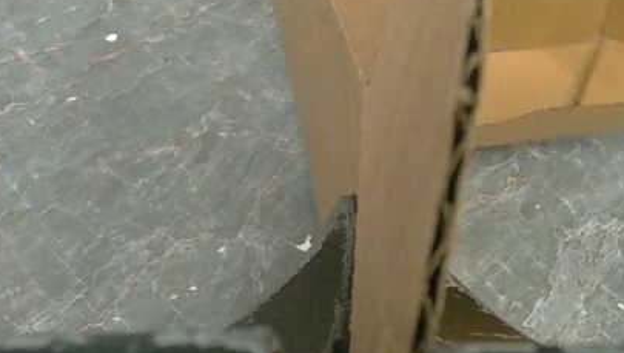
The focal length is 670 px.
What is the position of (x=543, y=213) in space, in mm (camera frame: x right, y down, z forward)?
(141, 23, 398)

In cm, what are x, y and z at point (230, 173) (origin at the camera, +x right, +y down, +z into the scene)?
(-4.8, -0.2, 40.9)

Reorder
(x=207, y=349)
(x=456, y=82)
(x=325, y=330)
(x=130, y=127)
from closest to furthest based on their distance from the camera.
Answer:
(x=207, y=349) < (x=456, y=82) < (x=325, y=330) < (x=130, y=127)

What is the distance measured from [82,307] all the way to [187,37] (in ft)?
0.636

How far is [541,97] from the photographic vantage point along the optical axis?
394mm

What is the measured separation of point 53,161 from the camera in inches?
16.19

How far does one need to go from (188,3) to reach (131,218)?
0.173 meters

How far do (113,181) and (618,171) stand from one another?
31.4 cm

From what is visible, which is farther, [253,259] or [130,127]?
[130,127]

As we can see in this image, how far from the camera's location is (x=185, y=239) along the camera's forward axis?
386 mm

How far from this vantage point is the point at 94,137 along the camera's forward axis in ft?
1.377

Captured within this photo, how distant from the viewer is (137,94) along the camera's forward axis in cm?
43.9

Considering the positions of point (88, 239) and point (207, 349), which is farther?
point (88, 239)

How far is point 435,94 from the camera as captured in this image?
6.5 centimetres

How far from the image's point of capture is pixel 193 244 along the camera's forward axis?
0.384 meters

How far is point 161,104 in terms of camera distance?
1.427 feet

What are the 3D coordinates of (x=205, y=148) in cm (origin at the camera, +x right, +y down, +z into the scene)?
(-6.4, -1.8, 41.8)

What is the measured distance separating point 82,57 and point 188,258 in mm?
166

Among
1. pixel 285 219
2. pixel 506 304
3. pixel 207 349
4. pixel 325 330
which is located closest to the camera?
pixel 207 349

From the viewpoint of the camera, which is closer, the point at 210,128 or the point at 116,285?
the point at 116,285

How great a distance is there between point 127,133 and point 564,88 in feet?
0.890

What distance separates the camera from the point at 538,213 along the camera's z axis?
1.305 ft

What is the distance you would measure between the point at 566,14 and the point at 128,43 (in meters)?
0.286
